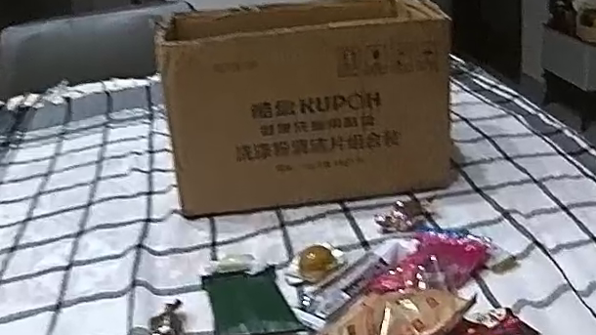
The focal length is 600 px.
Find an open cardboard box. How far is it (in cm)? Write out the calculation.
Position in the image: (305, 102)
Edges: (166, 117), (449, 89)
Size in the image = sqrt((449 - 166)^2 + (117 - 89)^2) = 284 px
Actual size: about 23.0 cm
Distance from the camera = focal length * actual size / size in the image = 600 * 23.0 / 284 = 48.6 cm
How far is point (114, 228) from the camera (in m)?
0.511
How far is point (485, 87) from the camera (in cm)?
74.4
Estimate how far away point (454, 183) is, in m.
0.516
